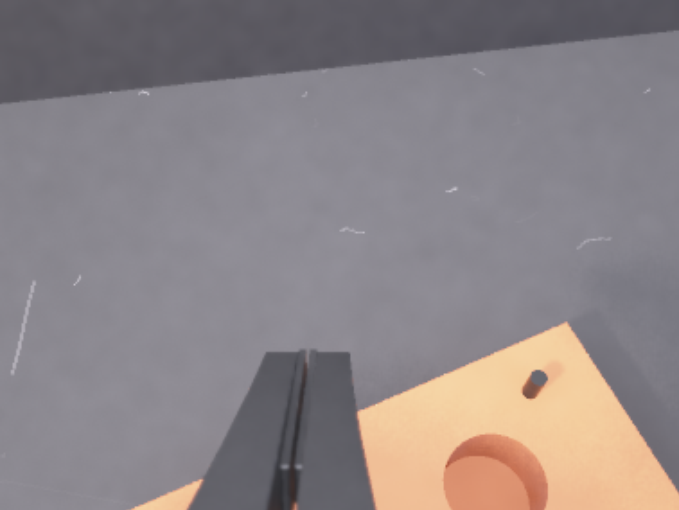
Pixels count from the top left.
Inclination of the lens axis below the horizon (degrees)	58
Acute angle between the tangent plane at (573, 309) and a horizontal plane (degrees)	0
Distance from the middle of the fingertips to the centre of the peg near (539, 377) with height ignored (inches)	4
